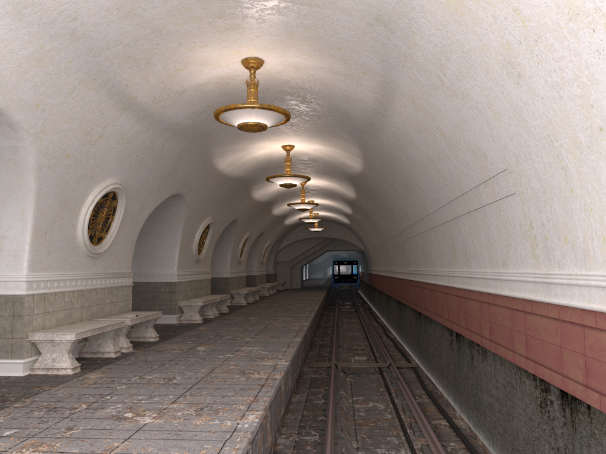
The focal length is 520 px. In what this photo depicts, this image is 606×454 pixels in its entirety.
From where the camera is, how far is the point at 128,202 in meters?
8.93

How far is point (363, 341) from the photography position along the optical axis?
17153mm

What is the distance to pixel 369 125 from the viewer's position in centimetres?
837

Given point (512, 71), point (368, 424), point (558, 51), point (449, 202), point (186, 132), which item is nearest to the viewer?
point (558, 51)

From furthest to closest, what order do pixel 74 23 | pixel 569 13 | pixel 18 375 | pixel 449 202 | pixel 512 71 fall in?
pixel 449 202
pixel 18 375
pixel 74 23
pixel 512 71
pixel 569 13

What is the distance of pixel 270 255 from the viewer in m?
30.3

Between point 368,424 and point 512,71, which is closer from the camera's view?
point 512,71

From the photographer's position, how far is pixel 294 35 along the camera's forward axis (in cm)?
606

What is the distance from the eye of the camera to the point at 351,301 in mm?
38240

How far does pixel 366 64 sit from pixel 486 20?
2452 millimetres

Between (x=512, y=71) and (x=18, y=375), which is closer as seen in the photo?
(x=512, y=71)

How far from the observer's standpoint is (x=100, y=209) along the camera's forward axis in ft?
26.2

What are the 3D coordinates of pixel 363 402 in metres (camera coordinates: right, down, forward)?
(1.09, 3.16, 9.41)

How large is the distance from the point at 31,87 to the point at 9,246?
7.23 feet

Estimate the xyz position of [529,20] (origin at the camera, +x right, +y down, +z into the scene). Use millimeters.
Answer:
(1444, -1315, 3347)

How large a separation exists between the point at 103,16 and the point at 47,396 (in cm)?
381

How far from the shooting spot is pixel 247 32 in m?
6.10

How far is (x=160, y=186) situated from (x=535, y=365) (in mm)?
7256

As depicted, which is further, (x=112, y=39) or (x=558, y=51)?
(x=112, y=39)

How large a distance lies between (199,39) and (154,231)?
22.9 ft

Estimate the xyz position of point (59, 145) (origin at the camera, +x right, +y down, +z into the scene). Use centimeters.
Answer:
(-294, -99, 634)

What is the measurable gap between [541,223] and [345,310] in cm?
2546

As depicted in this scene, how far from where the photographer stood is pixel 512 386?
5.70 meters
